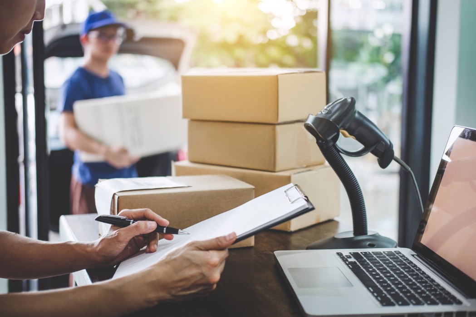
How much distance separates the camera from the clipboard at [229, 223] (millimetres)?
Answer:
It's about 1047 millimetres away.
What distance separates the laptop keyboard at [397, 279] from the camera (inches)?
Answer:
It's 39.0 inches away.
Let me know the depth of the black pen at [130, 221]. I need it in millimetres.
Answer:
It's roughly 1102 millimetres from the lens.
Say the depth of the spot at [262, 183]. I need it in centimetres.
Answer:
I'd estimate 131.7 centimetres.
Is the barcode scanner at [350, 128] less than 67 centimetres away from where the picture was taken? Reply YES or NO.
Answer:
NO
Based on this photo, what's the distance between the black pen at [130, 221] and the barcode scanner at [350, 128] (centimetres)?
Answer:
roughly 39.0 centimetres
